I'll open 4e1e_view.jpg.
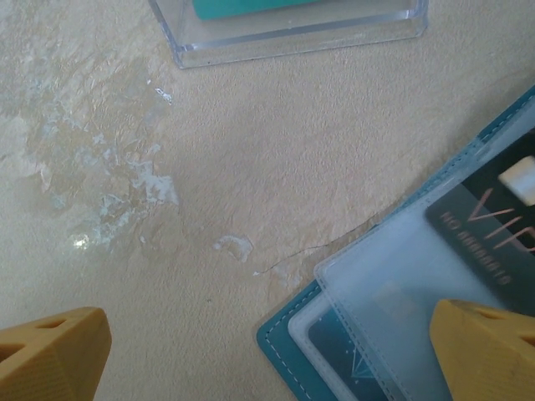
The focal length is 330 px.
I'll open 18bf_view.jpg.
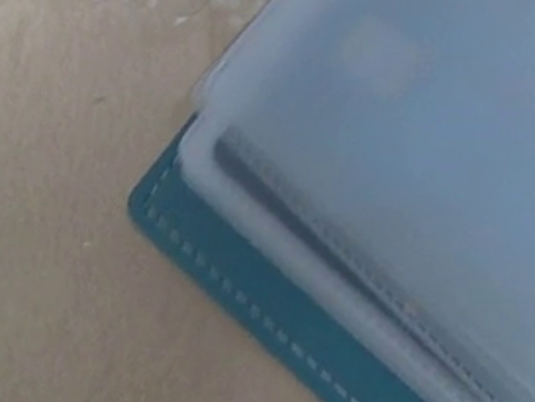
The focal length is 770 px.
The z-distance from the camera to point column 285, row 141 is 13 cm.
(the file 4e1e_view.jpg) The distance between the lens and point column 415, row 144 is 12 cm.
